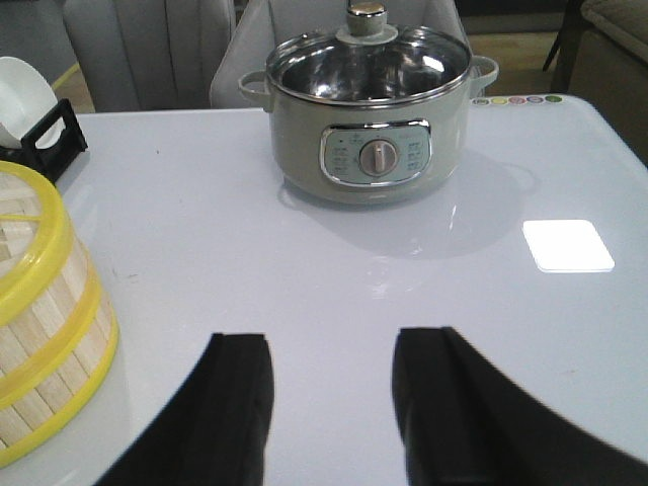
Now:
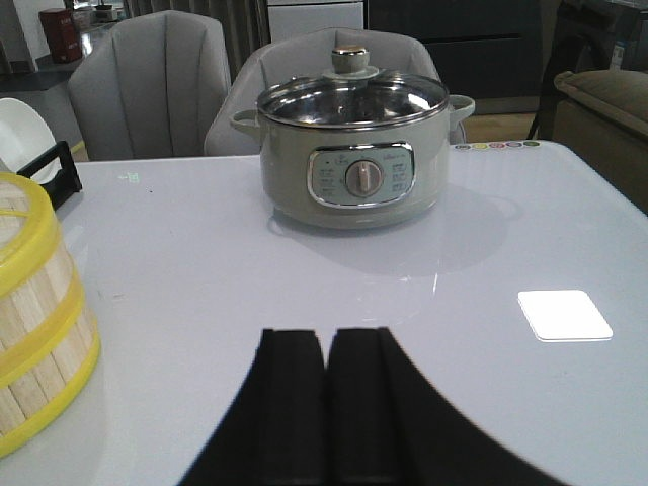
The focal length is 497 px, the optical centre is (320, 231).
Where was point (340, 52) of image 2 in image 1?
[356, 12]
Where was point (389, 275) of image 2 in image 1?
[401, 257]
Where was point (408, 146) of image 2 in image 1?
[425, 123]
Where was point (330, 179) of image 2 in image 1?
[344, 158]
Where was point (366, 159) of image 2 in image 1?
[381, 138]
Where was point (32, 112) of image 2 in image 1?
[31, 70]
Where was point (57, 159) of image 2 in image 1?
[60, 119]
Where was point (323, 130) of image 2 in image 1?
[337, 107]
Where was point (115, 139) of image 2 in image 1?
[116, 71]
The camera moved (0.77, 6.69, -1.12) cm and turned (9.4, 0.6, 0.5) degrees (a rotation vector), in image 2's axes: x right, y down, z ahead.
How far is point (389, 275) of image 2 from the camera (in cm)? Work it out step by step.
In image 1: (401, 257)
Lens distortion: small
Corrected for the turn = (401, 257) rotated by (-9.4, -0.6, -0.5) degrees = (398, 339)
Shift in y = 339 − 275 = 64 px
Pixels from centre = 339 − 231 = 108 px
Depth = (focal length × move down − pixels from centre × move ahead) / shift = (497 × 6.69 − 108 × (-1.12)) / 64 = (3324.93 − (-120.96)) / 64 = 3445.89 / 64 = 53.8 cm
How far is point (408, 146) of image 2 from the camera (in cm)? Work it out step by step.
In image 1: (425, 123)
Lens distortion: small
Corrected for the turn = (425, 123) rotated by (-9.4, -0.6, -0.5) degrees = (417, 205)
Shift in y = 205 − 146 = 59 px
Pixels from centre = 205 − 231 = -26 px
Depth = (focal length × move down − pixels from centre × move ahead) / shift = (497 × 6.69 − (-26) × (-1.12)) / 59 = (3324.93 − 29.12) / 59 = 3295.81 / 59 = 55.9 cm
